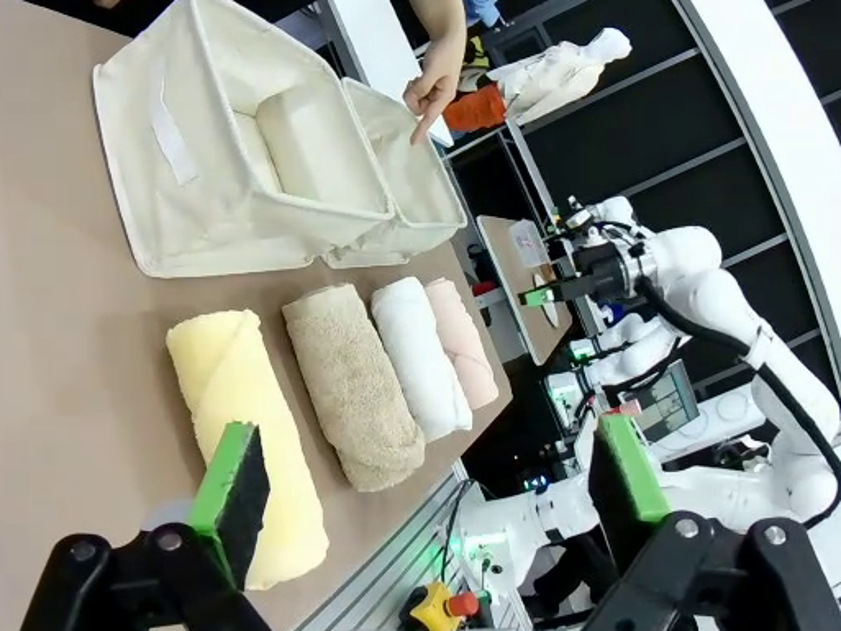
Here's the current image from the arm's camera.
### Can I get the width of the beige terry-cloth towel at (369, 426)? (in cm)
Roughly 8.6cm.

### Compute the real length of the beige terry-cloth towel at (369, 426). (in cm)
Roughly 20.5cm.

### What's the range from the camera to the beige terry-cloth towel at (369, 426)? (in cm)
Roughly 55.8cm.

